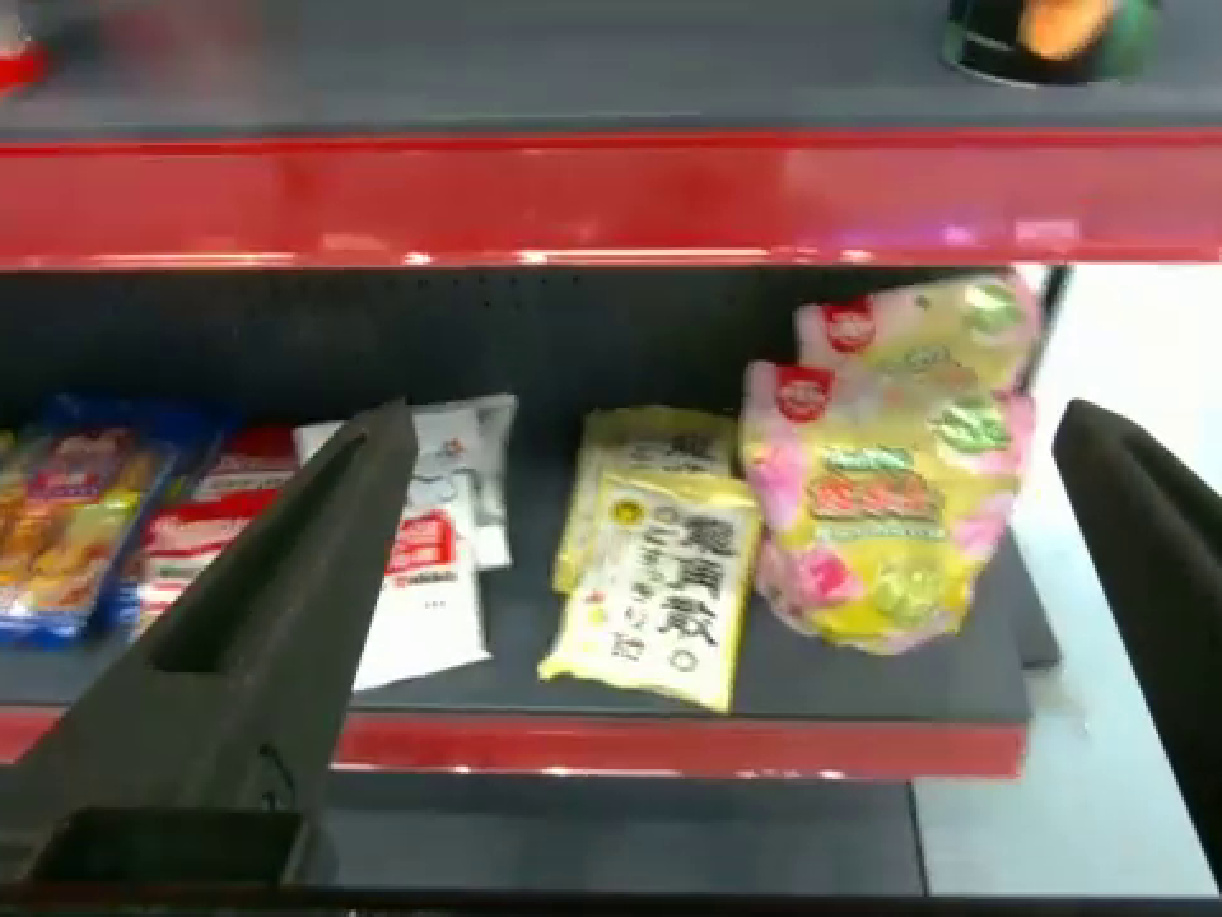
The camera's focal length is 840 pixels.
Q1. How wide must the gripper open to fit around the flat yellow packet located at x=658, y=561, in inches?
A1. 5 in

Q2. how far between the flat yellow packet located at x=658, y=561 and the puffy pink-and-green bag located at x=889, y=485
Use inches.
A2. 8 in

Q3. If you measured from the camera, would the puffy pink-and-green bag located at x=889, y=485 or the flat yellow packet located at x=658, y=561 be closer?
A3. the puffy pink-and-green bag

